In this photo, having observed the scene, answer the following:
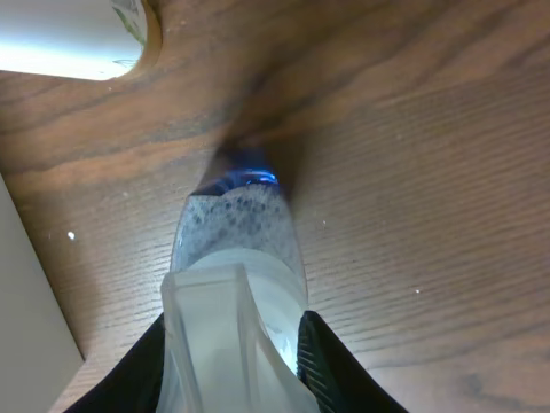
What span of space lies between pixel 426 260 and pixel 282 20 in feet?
0.528

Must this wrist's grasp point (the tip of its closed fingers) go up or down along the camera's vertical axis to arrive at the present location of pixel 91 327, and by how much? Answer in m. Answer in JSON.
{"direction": "down", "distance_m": 0.050}

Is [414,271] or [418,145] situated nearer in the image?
[418,145]

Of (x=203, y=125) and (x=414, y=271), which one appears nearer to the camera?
(x=203, y=125)

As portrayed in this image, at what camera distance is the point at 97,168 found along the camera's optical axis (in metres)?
0.217

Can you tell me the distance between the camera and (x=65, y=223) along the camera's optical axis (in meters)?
0.227

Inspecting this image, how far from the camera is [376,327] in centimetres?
24.4

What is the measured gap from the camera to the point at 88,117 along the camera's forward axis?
20.9 cm

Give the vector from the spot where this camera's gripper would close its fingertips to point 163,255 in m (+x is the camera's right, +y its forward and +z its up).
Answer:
(-0.062, 0.137, 0.003)

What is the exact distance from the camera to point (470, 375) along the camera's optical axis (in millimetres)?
253

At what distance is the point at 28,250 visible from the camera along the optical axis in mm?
225

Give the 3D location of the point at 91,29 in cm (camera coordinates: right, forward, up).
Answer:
(-7.1, 13.6, 6.9)

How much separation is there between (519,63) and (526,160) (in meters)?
0.051

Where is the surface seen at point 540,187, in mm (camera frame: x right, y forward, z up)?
(146, 220, 11)

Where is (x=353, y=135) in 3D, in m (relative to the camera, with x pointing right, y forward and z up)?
(0.043, 0.212, 0.039)

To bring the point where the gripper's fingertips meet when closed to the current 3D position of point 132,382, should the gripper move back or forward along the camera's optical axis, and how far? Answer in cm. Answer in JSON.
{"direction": "back", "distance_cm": 3.6}

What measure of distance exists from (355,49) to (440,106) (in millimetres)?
55

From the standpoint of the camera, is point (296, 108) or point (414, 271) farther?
point (414, 271)

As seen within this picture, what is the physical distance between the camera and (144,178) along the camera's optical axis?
219 mm

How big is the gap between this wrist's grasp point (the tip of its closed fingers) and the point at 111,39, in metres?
0.133

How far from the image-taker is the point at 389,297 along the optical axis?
239 millimetres

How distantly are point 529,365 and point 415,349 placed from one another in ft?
0.234

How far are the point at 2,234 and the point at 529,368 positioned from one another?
0.338 m

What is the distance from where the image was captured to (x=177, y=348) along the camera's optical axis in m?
0.071

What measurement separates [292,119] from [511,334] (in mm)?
190
